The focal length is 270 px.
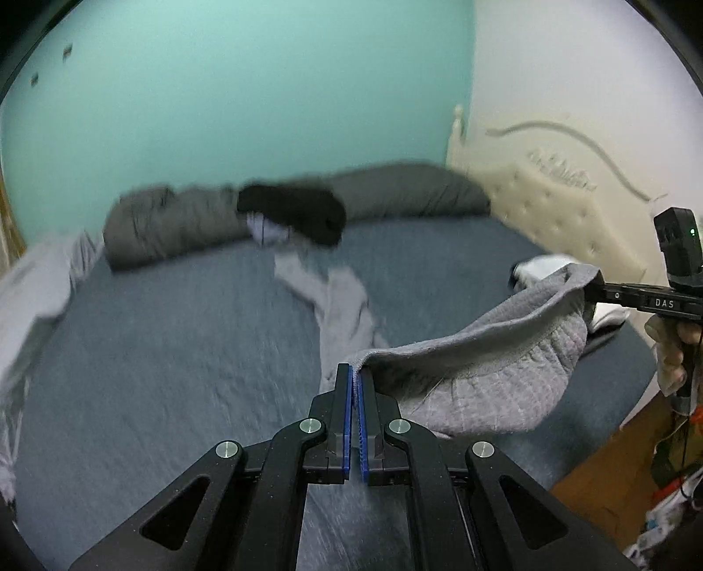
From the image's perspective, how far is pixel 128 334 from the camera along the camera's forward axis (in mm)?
538

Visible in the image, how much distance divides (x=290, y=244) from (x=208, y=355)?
504mm

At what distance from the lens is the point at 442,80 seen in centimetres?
105.1

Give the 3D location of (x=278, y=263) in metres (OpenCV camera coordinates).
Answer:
(-0.226, -0.110, 0.813)

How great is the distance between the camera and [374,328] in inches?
24.52

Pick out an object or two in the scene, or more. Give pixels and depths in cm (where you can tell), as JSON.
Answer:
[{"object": "pillows", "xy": [418, 189], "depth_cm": 108.1}, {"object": "bed", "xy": [176, 352], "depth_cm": 52.4}, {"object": "grey garment", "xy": [483, 374]}, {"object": "teal wall", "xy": [220, 110], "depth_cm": 86.8}, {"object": "headboard", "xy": [549, 211], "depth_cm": 87.4}]

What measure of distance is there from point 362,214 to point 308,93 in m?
0.65

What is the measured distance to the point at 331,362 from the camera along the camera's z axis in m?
0.54

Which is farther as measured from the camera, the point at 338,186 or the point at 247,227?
the point at 338,186

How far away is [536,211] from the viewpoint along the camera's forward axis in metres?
0.94

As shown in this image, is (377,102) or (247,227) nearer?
(247,227)

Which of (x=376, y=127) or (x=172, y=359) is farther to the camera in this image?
(x=376, y=127)

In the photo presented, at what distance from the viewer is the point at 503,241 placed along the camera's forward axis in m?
1.03

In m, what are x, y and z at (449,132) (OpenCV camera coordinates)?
(0.569, -0.966, 1.275)

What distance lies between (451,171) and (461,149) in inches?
10.05

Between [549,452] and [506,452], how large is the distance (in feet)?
0.35

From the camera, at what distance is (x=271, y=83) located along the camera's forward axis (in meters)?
0.87

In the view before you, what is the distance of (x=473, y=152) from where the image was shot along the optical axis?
1208mm
